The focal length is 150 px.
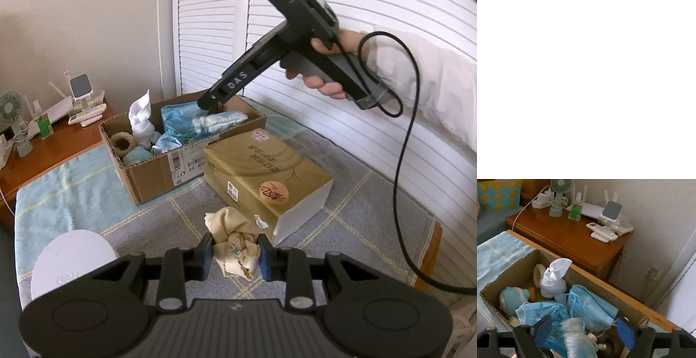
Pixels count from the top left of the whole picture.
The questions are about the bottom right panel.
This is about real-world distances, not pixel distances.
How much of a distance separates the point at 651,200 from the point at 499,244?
2.222 feet

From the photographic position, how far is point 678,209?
61.3cm

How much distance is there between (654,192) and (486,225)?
2.589 feet

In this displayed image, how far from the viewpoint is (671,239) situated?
705 mm

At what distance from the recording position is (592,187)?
770 millimetres

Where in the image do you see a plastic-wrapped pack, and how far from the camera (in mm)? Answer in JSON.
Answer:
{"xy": [578, 347], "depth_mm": 168}

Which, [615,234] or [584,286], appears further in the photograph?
[615,234]

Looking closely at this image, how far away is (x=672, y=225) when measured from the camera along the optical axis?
668 mm

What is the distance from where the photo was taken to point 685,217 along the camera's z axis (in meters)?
0.610

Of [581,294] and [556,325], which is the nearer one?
[556,325]

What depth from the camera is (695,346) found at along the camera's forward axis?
0.201 feet

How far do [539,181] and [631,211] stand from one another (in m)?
0.505

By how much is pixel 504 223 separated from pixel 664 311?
87.9cm

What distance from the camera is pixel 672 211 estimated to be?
2.089 ft

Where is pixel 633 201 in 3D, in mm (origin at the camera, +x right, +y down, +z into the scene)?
(233, -338, 714)

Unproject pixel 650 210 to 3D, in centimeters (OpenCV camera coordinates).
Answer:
(31.8, -29.4, 68.9)

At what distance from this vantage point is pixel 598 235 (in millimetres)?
615

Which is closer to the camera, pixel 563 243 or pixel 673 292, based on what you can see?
pixel 563 243
